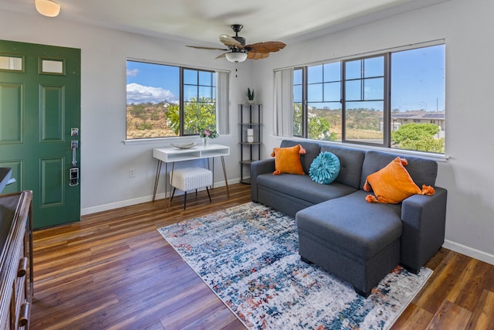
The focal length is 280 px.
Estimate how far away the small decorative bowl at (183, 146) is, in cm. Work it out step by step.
Endpoints: (171, 146), (195, 144)
Real span ≈ 37.3 cm
Apparent span = √((195 - 171)² + (146 - 144)²) = 24 px
Distance = focal length × real span / apparent span = 280 × 37.3 / 24 = 435.2 cm
